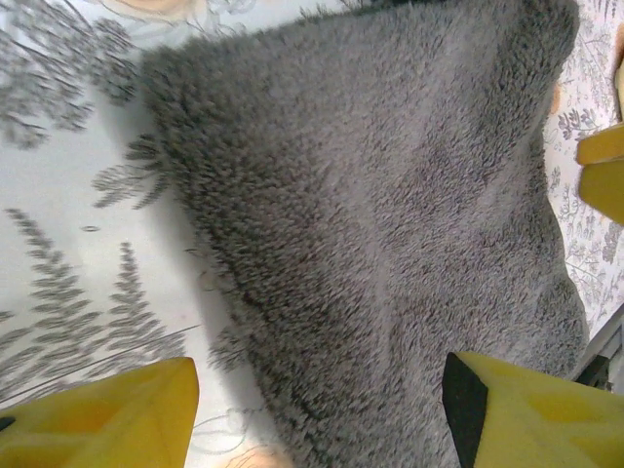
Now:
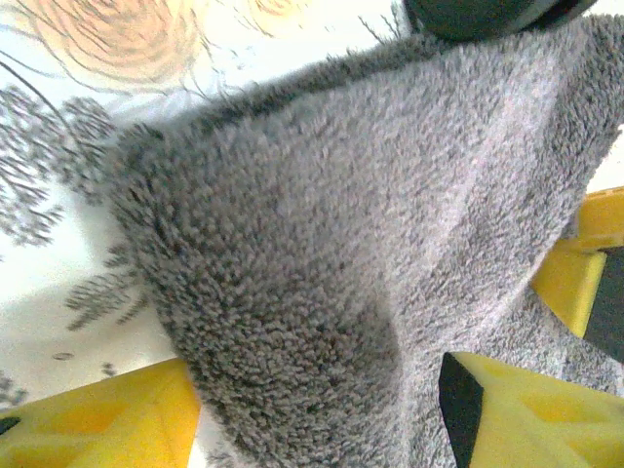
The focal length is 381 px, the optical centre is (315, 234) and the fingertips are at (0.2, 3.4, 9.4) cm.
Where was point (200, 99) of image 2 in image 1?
[199, 33]
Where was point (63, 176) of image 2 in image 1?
[94, 79]
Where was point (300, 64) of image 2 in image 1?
[280, 15]
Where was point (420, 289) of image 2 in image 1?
[389, 194]
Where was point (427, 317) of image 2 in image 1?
[396, 220]
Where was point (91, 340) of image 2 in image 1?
[113, 219]
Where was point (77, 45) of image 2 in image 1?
out of view
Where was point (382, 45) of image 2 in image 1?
[347, 6]
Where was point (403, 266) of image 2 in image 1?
[369, 166]
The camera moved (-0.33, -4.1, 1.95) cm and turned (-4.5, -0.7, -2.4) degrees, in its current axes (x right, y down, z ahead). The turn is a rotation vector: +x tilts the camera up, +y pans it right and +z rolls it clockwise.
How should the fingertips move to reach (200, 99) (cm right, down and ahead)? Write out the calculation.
Match in image 1: (199, 33)
Lens distortion: small
Corrected for the turn = (199, 33) rotated by (4.5, 0.7, 2.4) degrees = (208, -11)
Parallax in y = -11 - 99 = -110 px
Pixels from centre = -11 - 234 = -245 px
Depth = (focal length × move down - pixels from centre × move ahead) / parallax = (381 × (-4.1) - (-245) × 1.95) / (-110) = (-1562.1 - (-477.75)) / (-110) = -1084.35 / (-110) = 9.9 cm
Right of the camera = (x - centre x) × depth / focal length = (200 - 315) × 9.9 / 381 = -3.0 cm
Down from the camera = (y - centre y) × depth / focal length = (99 - 234) × 9.9 / 381 = -3.5 cm
Offset = (right, down, depth) - fingertips = (-3.0, -3.5, 9.9) - (0.2, 3.4, 9.4) = (-3.2, -6.9, 0.5) cm
Between the fingers? no
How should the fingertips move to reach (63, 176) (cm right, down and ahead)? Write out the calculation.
Match in image 1: (94, 79)
Lens distortion: small
Corrected for the turn = (94, 79) rotated by (4.5, 0.7, 2.4) degrees = (100, 35)
Parallax in y = 35 - 176 = -141 px
Pixels from centre = 35 - 234 = -199 px
Depth = (focal length × move down - pixels from centre × move ahead) / parallax = (381 × (-4.1) - (-199) × 1.95) / (-141) = (-1562.1 - (-388.05)) / (-141) = -1174.05 / (-141) = 8.3 cm
Right of the camera = (x - centre x) × depth / focal length = (63 - 315) × 8.3 / 381 = -5.5 cm
Down from the camera = (y - centre y) × depth / focal length = (176 - 234) × 8.3 / 381 = -1.3 cm
Offset = (right, down, depth) - fingertips = (-5.5, -1.3, 8.3) - (0.2, 3.4, 9.4) = (-5.7, -4.7, -1.1) cm
Between the fingers? no
